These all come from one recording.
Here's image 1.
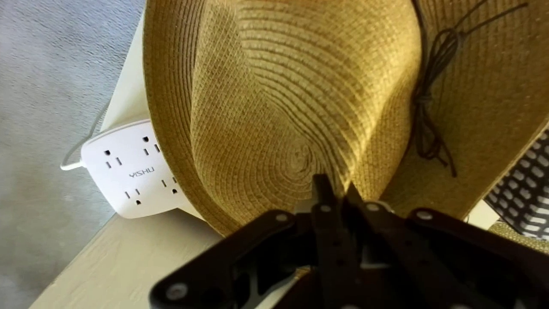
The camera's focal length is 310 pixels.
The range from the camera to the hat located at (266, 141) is 20 cm.
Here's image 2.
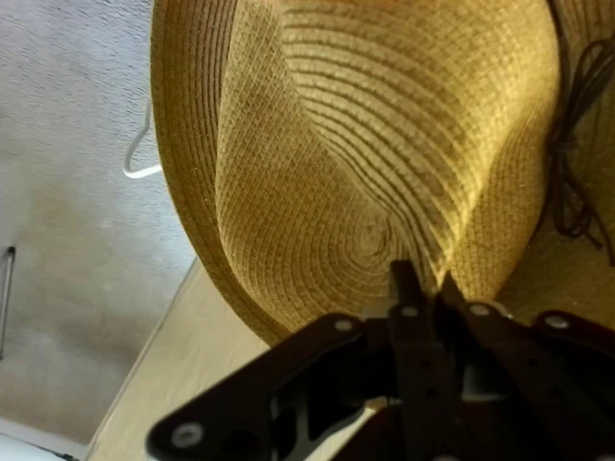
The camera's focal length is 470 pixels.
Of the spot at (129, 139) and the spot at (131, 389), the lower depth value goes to the spot at (131, 389).
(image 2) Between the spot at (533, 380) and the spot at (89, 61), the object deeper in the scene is the spot at (89, 61).
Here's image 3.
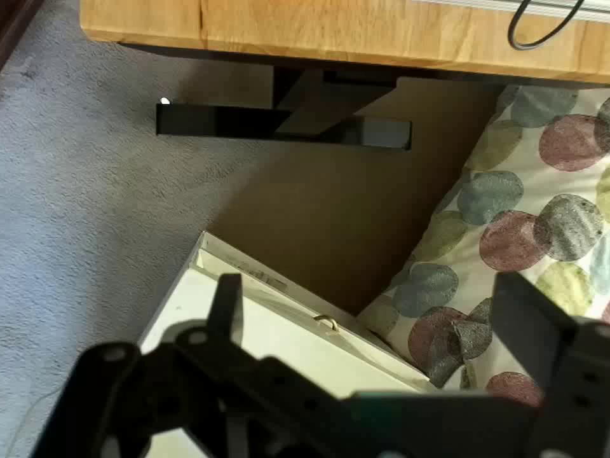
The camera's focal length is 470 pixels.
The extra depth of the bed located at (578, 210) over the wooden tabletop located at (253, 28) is 44 cm.
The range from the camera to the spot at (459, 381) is 88 cm.
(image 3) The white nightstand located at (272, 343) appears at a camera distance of 78 cm.
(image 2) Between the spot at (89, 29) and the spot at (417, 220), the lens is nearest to the spot at (417, 220).
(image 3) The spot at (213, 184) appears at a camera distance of 121 cm.
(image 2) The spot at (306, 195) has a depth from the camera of 20 cm.
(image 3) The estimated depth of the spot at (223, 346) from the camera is 11 cm.
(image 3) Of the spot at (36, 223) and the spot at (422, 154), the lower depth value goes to the spot at (36, 223).
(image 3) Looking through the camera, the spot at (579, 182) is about 94 cm away.
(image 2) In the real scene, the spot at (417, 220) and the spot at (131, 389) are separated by 24 cm, point to point.
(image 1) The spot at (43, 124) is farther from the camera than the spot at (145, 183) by 78 cm.
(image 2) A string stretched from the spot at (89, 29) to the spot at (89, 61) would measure 7 cm.
